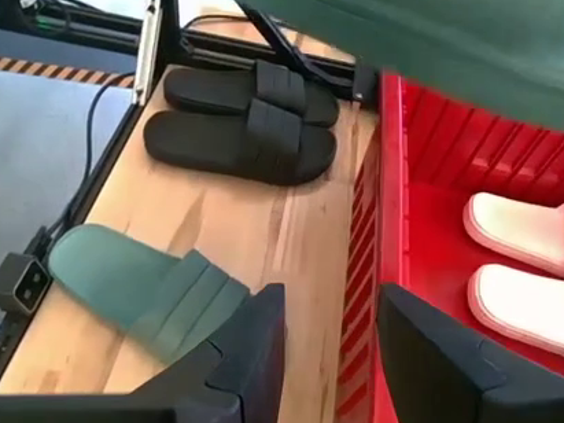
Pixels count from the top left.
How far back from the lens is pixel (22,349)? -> 42.8 centimeters.
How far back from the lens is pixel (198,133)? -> 59.6 centimeters.
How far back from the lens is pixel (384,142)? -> 37.1 centimeters.
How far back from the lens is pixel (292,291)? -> 50.2 centimeters.
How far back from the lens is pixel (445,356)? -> 6.8 centimeters.
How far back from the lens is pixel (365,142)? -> 66.3 centimeters.
